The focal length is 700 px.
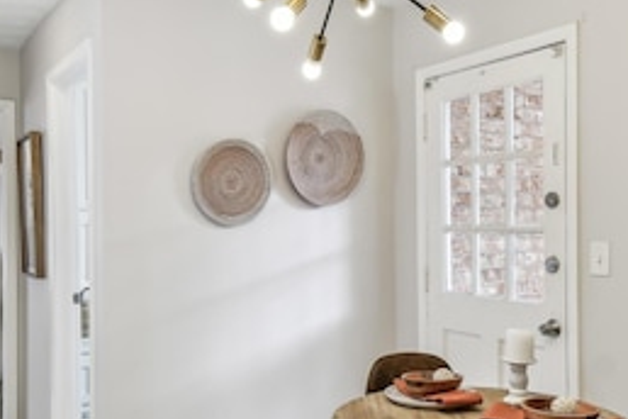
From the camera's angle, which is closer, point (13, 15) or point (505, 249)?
point (505, 249)

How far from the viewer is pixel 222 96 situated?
126 inches

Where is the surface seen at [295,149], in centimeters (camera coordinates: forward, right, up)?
(336, -8, 28)

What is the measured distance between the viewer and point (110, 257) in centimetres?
293

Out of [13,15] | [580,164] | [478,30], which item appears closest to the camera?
[580,164]

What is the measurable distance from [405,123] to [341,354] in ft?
4.07

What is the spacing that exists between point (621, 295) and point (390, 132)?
1.56 metres

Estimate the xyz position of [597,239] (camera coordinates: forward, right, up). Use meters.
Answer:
(2.62, 1.08, -0.12)

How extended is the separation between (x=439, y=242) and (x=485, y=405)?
4.87ft

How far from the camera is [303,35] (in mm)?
3419

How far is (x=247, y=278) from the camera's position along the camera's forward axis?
3.25 meters

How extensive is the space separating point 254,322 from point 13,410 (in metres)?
2.12

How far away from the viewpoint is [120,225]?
2.94 metres

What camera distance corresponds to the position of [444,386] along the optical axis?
203 cm

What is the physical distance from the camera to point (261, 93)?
10.9 feet

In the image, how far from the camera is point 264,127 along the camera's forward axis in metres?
3.33

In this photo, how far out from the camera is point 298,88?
11.3ft

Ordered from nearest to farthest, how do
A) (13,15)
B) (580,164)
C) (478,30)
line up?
(580,164), (478,30), (13,15)

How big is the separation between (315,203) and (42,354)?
1.84m

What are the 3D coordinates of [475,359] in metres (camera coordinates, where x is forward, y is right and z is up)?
(3.15, 0.74, -0.69)

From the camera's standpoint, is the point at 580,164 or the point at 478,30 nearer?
the point at 580,164

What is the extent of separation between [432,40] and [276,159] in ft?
3.21
